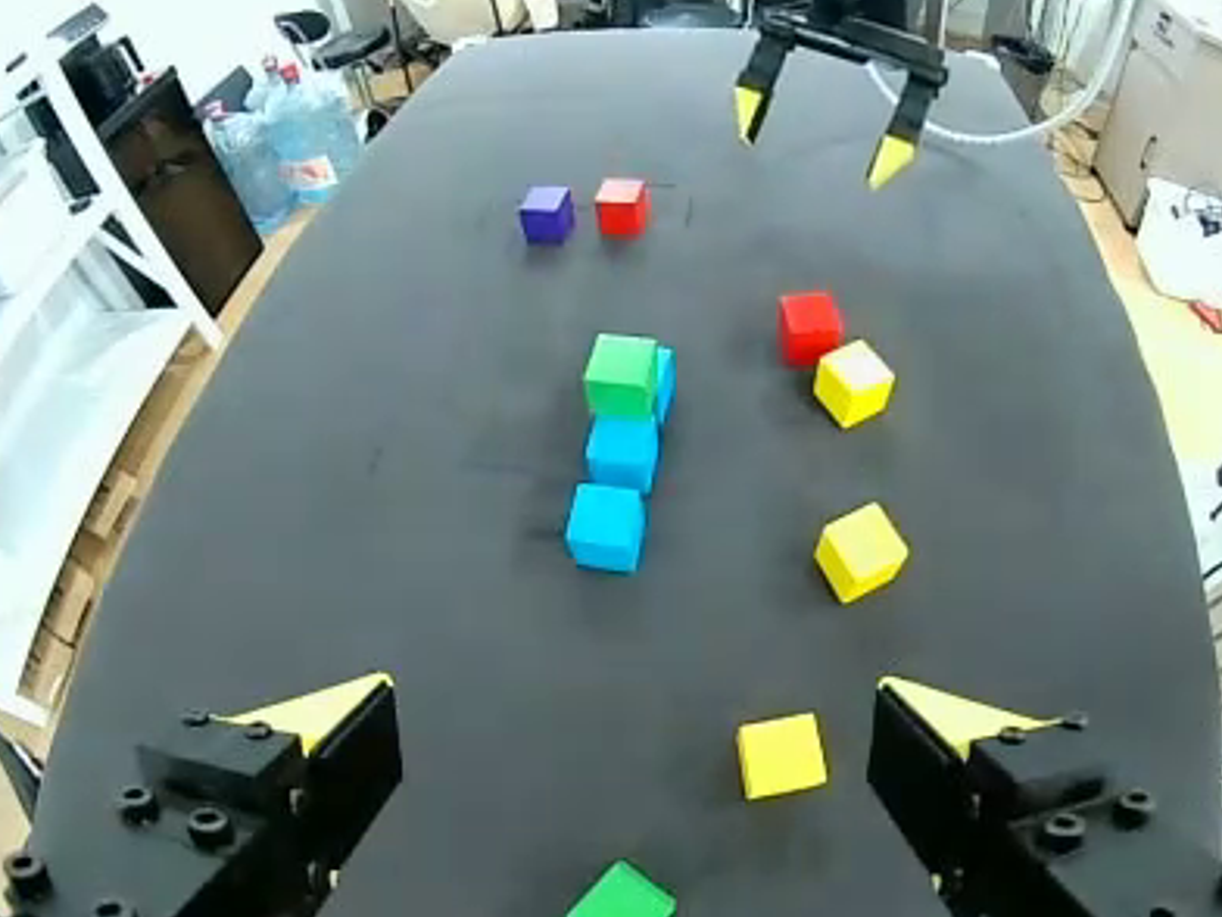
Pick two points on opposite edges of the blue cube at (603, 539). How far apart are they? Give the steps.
Physical span ~ 4.0 cm
Endpoints: (599, 570), (611, 486)
Span in pixels = sqrt((611 - 599)**2 + (570 - 486)**2) = 85 px
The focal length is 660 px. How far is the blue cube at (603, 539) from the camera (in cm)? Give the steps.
Depth = focal length * physical span / span in pixels = 660 * 4.0 / 85 = 31.1 cm
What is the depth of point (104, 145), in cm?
112.8
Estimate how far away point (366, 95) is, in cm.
217.7
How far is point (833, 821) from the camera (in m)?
0.241
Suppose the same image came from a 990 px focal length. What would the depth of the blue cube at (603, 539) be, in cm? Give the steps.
Depth = focal length * physical span / span in pixels = 990 * 4.0 / 85 = 46.6 cm
